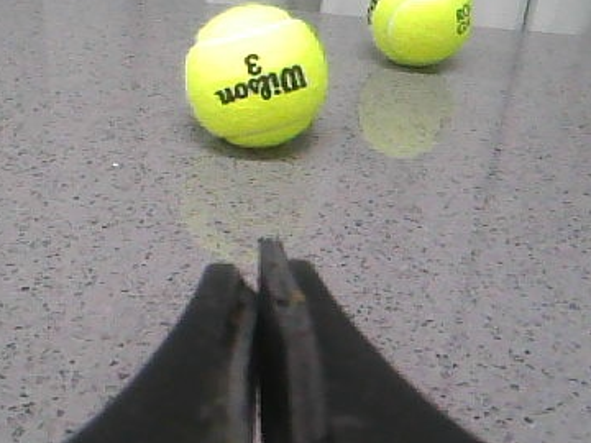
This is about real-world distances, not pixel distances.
[INFO] the point at (17, 137) distance from the point at (132, 301): 146 mm
[INFO] camera depth of the point at (555, 356): 269 mm
[INFO] the point at (132, 301) camera distance: 270 mm
[INFO] the point at (480, 343) → the point at (588, 184) length: 153 mm
[INFO] camera depth of the point at (71, 219): 313 mm
[INFO] the point at (480, 343) distance from lens: 271 mm
